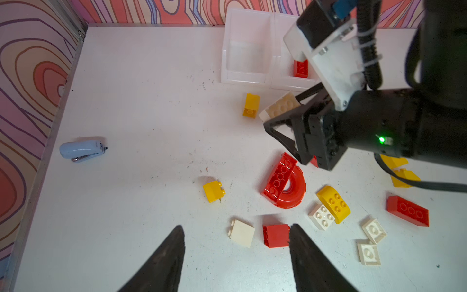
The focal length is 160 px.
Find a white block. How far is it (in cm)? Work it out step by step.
Pixel: (242, 232)
Endpoints: (229, 228), (252, 238)
Apparent size = √((252 − 229)² + (238 − 228)²) = 25 px
Actual size ≈ 4.4 cm
Distance from the camera = focal length × actual size / apparent size = 160 × 4.4 / 25 = 28.2 cm
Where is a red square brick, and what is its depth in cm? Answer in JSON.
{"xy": [276, 235], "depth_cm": 27.8}
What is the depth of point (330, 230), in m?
0.318
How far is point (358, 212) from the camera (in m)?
0.335
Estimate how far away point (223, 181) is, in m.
0.333
